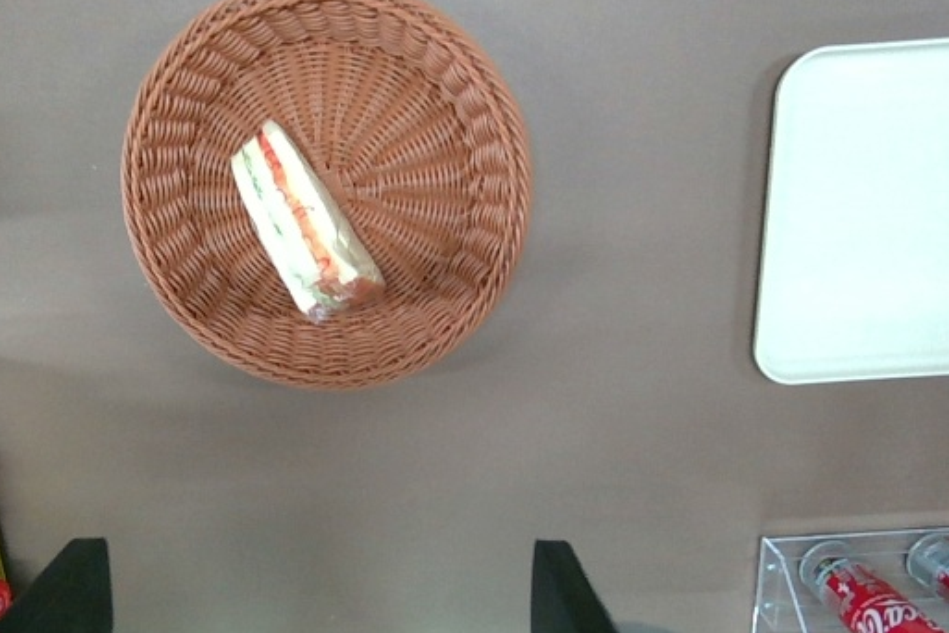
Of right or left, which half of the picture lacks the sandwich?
Right

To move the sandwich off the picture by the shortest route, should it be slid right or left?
Left

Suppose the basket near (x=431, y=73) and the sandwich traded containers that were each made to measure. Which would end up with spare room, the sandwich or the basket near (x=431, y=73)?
The sandwich

